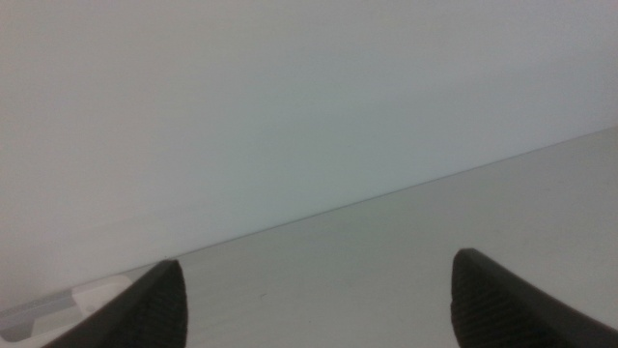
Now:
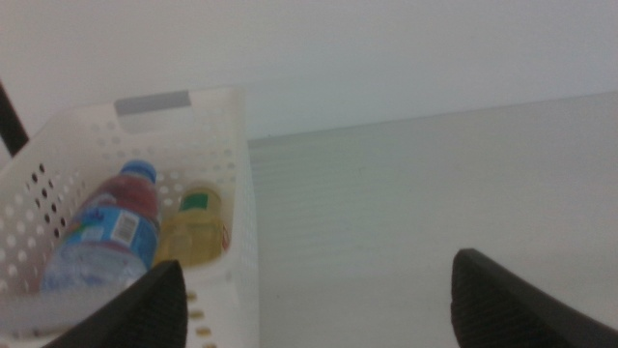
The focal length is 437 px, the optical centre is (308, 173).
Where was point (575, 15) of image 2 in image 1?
[438, 119]
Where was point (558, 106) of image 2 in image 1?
[434, 196]
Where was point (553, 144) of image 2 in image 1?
[432, 247]
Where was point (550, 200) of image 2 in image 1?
[433, 321]
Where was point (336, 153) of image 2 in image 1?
[242, 276]
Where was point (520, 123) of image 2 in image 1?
[404, 221]
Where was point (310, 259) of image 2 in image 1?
out of view
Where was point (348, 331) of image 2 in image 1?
out of view
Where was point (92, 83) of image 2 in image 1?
out of view
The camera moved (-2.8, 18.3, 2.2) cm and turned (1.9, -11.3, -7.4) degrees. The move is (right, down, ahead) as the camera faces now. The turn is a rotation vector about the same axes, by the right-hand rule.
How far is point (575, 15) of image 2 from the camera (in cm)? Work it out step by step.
In image 1: (438, 119)
Lens distortion: small
Corrected for the turn = (438, 119) rotated by (-1.9, 11.3, 7.4) degrees = (544, 154)
Parallax in y = 154 − 15 = 139 px
Pixels from centre = 154 − 173 = -19 px
Depth = (focal length × move down − pixels from centre × move ahead) / parallax = (437 × 18.3 − (-19) × 2.2) / 139 = (7997.1 − (-41.8)) / 139 = 8038.9 / 139 = 57.8 cm
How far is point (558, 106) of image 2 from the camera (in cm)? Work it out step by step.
In image 1: (434, 196)
Lens distortion: small
Corrected for the turn = (434, 196) rotated by (-1.9, 11.3, 7.4) degrees = (529, 236)
Parallax in y = 236 − 106 = 130 px
Pixels from centre = 236 − 173 = 63 px
Depth = (focal length × move down − pixels from centre × move ahead) / parallax = (437 × 18.3 − 63 × 2.2) / 130 = (7997.1 − 138.6) / 130 = 7858.5 / 130 = 60.5 cm
